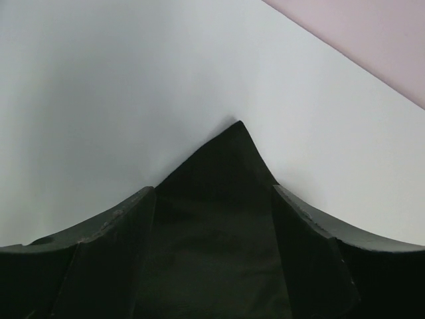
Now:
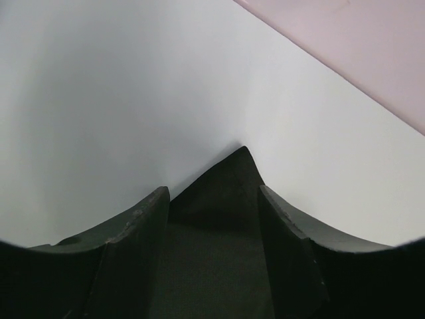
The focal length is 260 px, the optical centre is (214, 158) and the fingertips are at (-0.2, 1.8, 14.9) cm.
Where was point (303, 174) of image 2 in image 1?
[302, 150]
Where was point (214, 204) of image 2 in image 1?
[211, 179]
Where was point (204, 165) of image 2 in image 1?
[196, 143]
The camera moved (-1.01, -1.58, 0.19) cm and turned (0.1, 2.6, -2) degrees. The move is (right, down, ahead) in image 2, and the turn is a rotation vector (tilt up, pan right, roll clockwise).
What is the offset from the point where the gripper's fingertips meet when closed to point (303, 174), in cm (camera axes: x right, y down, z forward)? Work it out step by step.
Same point in image 1: (302, 150)
Lens distortion: small
With the camera's turn undone = (302, 150) rotated by (-0.1, -2.6, 2) degrees = (289, 153)
Shift in y = 153 - 174 = -21 px
Pixels from centre = 153 - 158 = -5 px
Depth = (focal length * move down - pixels from centre * move ahead) / shift = (260 * (-1.58) - (-5) * 0.19) / (-21) = (-410.8 - (-0.95)) / (-21) = -409.85 / (-21) = 19.5 cm
Right of the camera = (x - centre x) * depth / focal length = (303 - 214) * 19.5 / 260 = 6.7 cm
Down from the camera = (y - centre y) * depth / focal length = (174 - 158) * 19.5 / 260 = 1.2 cm
From the fingertips = (right, down, depth) - fingertips = (6.7, 1.2, 19.5) - (-0.2, 1.8, 14.9) = (6.9, -0.6, 4.6) cm
If I closed now, would that point be between the fingertips? no
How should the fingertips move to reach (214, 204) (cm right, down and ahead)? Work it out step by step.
Same point in image 1: (211, 179)
Lens distortion: small
With the camera's turn undone = (211, 179) rotated by (-0.1, -2.6, 2) degrees = (198, 179)
Shift in y = 179 - 204 = -25 px
Pixels from centre = 179 - 158 = 21 px
Depth = (focal length * move down - pixels from centre * move ahead) / shift = (260 * (-1.58) - 21 * 0.19) / (-25) = (-410.8 - 3.99) / (-25) = -414.79 / (-25) = 16.6 cm
Right of the camera = (x - centre x) * depth / focal length = (214 - 214) * 16.6 / 260 = 0.0 cm
Down from the camera = (y - centre y) * depth / focal length = (204 - 158) * 16.6 / 260 = 2.9 cm
From the fingertips = (right, down, depth) - fingertips = (0.0, 2.9, 16.6) - (-0.2, 1.8, 14.9) = (0.2, 1.1, 1.7) cm
If I closed now, would that point be between the fingertips? no
